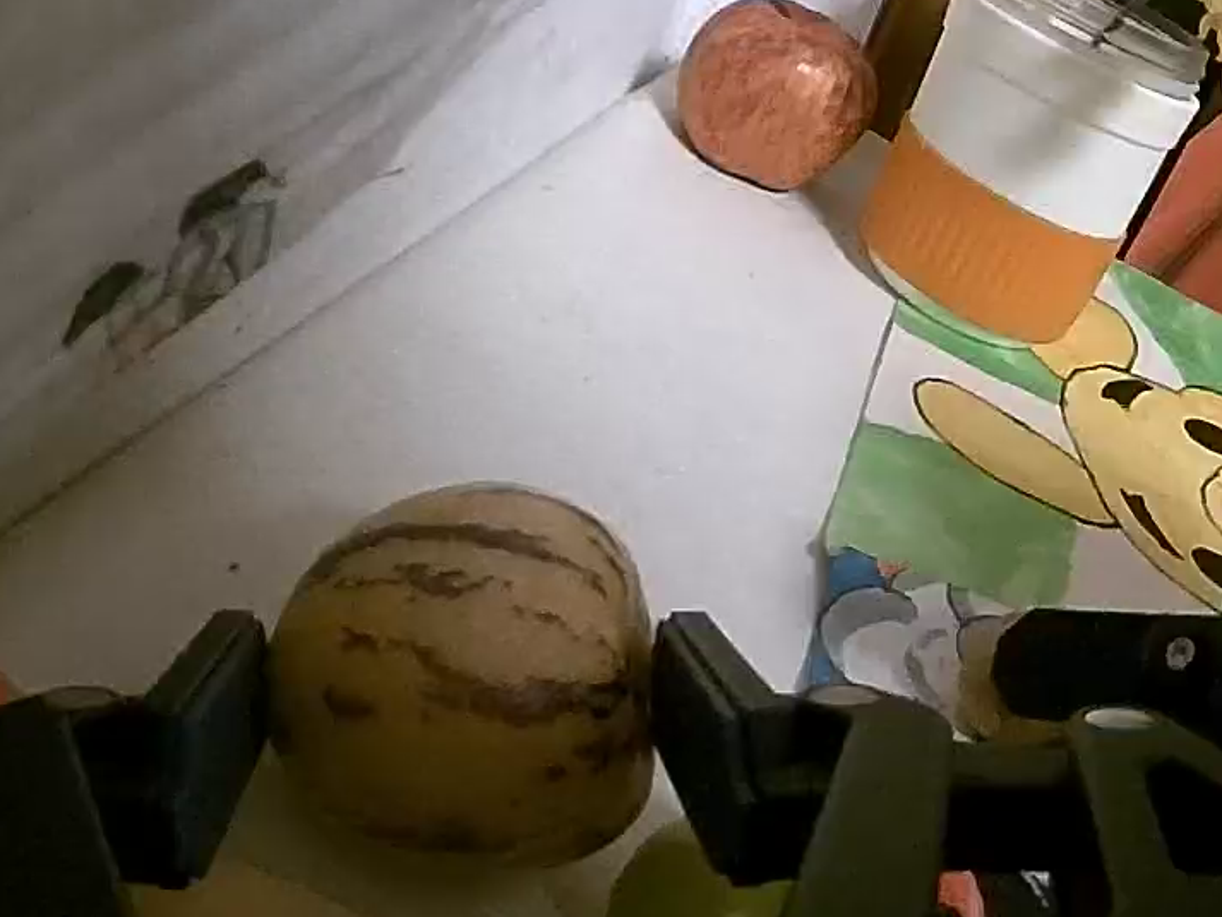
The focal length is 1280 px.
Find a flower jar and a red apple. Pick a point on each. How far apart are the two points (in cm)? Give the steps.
Flower jar: pixel (1030, 161), depth: about 34.0 cm
Red apple: pixel (777, 89), depth: about 39.4 cm
Offset across the image: about 7.0 cm
Depth offset = 39.4 - 34.0 = 5.4 cm
Distance = sqrt(offset across the image^2 + depth offset^2) = sqrt(7.0^2 + 5.4^2) = 8.8 cm
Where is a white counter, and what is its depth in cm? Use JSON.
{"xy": [581, 331], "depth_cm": 29.9}
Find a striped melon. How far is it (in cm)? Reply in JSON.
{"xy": [458, 719], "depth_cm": 12.9}
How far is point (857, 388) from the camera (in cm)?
32.1
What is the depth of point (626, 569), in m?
0.150
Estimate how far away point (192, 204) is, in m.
0.153
